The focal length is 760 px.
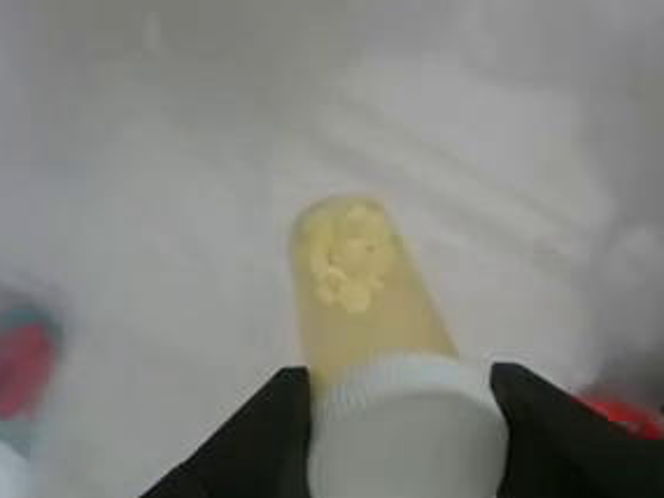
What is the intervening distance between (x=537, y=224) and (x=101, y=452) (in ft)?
0.482

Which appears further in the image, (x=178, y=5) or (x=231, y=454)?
(x=178, y=5)

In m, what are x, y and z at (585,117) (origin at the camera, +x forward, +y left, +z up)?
(0.199, -0.067, 0.035)

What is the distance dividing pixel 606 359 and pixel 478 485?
15.3cm

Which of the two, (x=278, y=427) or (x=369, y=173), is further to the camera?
(x=369, y=173)

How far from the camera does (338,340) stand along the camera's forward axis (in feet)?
0.353

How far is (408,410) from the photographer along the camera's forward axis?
0.290 ft

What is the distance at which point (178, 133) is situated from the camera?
0.627 ft

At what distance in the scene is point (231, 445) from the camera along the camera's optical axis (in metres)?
0.080

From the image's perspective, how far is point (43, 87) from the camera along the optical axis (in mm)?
184

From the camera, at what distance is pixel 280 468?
75 millimetres

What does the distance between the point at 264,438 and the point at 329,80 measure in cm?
12.4

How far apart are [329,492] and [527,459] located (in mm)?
25

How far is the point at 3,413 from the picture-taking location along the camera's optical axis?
0.564 ft

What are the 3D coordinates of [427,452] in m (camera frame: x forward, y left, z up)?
(0.091, -0.012, -0.025)

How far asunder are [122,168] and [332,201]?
0.054m

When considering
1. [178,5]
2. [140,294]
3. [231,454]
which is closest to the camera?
[231,454]

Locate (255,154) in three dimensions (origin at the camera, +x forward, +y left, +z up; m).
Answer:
(0.195, 0.020, 0.024)

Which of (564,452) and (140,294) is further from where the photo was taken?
(140,294)

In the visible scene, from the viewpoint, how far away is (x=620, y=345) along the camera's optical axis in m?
0.230

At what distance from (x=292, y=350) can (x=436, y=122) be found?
3.06 inches

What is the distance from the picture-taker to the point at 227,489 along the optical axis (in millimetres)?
70

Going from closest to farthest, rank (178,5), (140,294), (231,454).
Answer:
(231,454) < (178,5) < (140,294)
